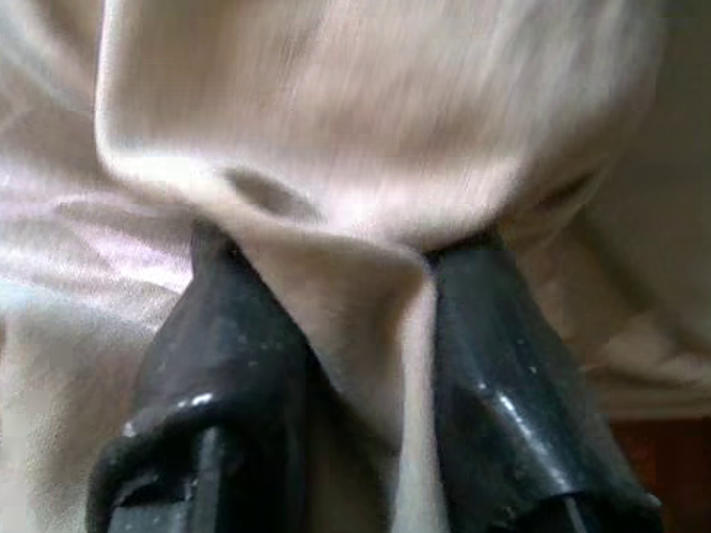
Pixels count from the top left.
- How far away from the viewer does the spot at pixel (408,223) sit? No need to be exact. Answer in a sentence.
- It's about 6 centimeters away.
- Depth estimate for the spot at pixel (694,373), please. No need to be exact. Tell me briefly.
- Around 18 centimeters.
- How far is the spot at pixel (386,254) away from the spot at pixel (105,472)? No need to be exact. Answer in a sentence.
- It comes to 4 centimeters.
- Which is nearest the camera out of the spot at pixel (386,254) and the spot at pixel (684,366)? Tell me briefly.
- Closer: the spot at pixel (386,254)
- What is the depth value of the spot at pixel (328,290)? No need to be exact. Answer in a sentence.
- The depth is 6 centimeters.
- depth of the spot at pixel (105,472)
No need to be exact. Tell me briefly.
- Looks like 6 centimeters.
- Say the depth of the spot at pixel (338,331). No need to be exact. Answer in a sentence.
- I'd estimate 6 centimeters.
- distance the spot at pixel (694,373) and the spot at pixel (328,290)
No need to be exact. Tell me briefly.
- Somewhere around 16 centimeters.
